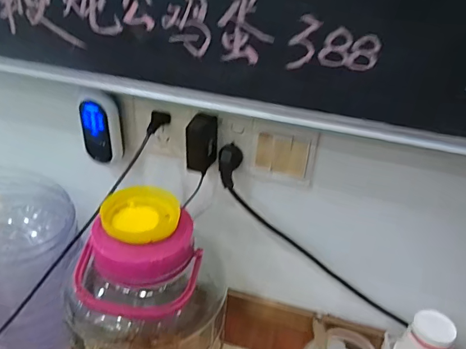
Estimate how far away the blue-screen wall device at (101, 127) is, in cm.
57.9
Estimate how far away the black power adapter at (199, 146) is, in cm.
55.3
